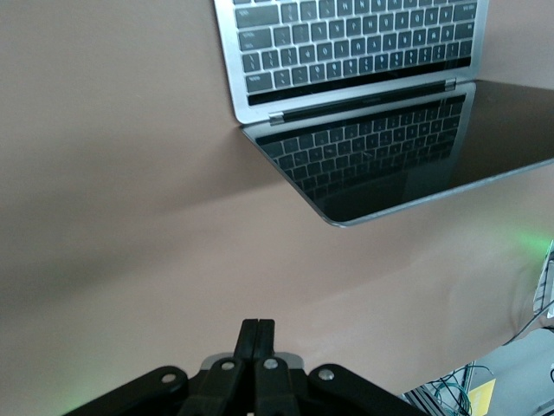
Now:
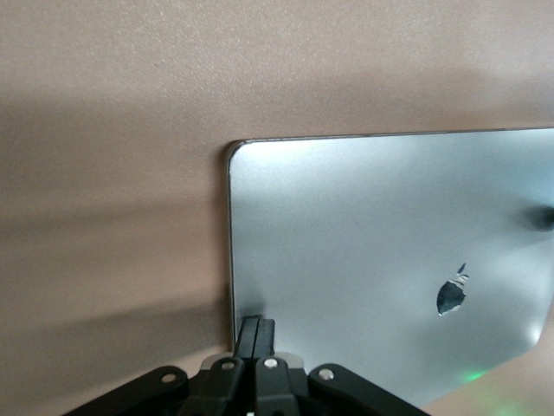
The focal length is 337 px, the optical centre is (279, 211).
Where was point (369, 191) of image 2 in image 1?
out of view
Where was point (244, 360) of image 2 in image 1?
on the gripper
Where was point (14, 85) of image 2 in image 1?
out of view
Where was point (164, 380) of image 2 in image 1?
on the gripper
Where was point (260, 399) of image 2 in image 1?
on the gripper
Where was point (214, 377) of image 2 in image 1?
on the gripper
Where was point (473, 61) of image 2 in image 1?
out of view
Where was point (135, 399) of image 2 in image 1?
on the gripper
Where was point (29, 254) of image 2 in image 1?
out of view
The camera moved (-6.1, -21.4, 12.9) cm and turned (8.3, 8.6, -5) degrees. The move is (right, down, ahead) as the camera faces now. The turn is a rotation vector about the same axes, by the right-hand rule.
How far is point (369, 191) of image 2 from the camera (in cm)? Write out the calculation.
Same point in image 1: out of view, so can't triangulate
Estimated depth ≈ 17.4 cm
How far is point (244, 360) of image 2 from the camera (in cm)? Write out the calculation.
Same point in image 1: it moves with the camera, so can't triangulate
Estimated depth ≈ 12.4 cm
